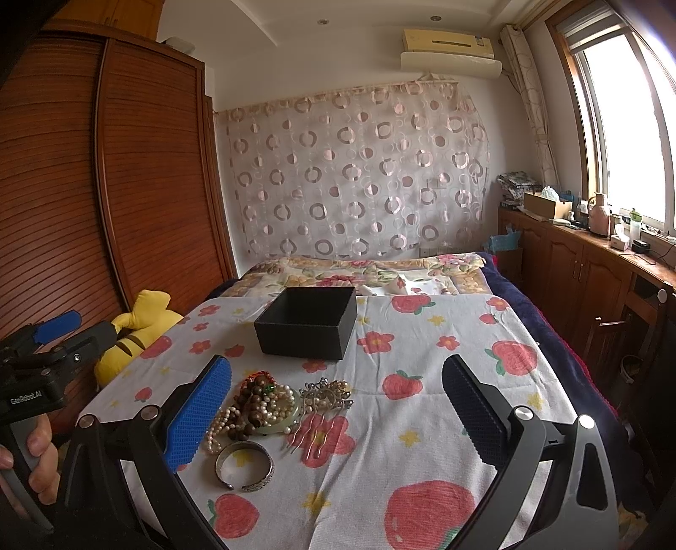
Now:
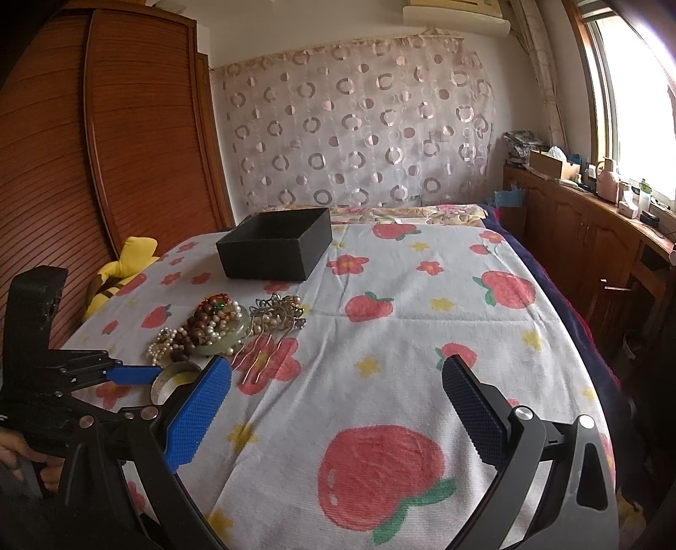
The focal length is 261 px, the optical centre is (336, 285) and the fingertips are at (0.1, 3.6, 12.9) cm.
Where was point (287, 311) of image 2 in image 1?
[335, 394]
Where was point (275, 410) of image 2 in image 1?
[340, 479]
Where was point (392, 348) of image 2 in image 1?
[426, 421]
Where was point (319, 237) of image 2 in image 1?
[350, 317]
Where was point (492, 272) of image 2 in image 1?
[501, 342]
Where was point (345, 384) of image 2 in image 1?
[394, 454]
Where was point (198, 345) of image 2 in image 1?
[258, 427]
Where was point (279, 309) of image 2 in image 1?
[328, 392]
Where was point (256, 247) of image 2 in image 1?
[295, 330]
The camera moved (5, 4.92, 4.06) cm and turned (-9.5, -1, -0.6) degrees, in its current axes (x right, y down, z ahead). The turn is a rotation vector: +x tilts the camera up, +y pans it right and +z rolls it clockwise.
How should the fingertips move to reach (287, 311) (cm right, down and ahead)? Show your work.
Match in image 1: (335, 394)
Lens distortion: small
With the camera's turn undone = (335, 394) rotated by (9.5, 1, 0.6) degrees = (339, 346)
Parallax in x = 339 − 287 = 52 px
Pixels from centre = 339 − 336 = 3 px
Depth = (focal length × move right − pixels from centre × move ahead) ÷ parallax = (261 × 5 − 3 × 4.06) ÷ 52 = (1305 − 12.18) ÷ 52 = 1292.82 ÷ 52 = 24.9 cm
Right of the camera ≈ -4.8 cm
Down from the camera ≈ 2.6 cm
From the fingertips = (right, down, depth) − fingertips = (-4.8, 2.6, 24.9) − (0.1, 3.6, 12.9) = (-4.9, -1.0, 12.0) cm
Would the fingertips close on that exact spot? no
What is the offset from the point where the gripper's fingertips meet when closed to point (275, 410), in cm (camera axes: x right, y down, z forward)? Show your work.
Match in image 1: (340, 479)
Lens distortion: too large to triangulate
Depth ≈ 17.1 cm
Right of the camera ≈ -4.5 cm
Down from the camera ≈ 9.1 cm
From the fingertips = (right, down, depth) − fingertips = (-4.5, 9.1, 17.1) − (0.1, 3.6, 12.9) = (-4.6, 5.5, 4.2) cm
Would the fingertips close on that exact spot? no
